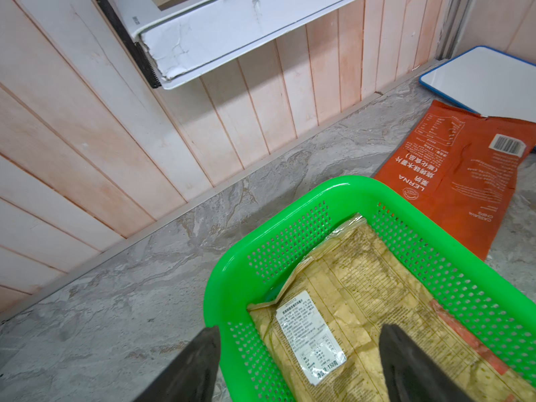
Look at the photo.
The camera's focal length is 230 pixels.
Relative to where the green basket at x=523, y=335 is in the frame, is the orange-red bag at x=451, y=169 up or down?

up

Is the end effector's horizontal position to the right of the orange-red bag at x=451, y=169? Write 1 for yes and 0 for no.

0

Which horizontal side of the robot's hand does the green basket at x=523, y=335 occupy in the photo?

right

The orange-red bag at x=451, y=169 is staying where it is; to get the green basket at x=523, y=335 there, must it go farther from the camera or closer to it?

farther

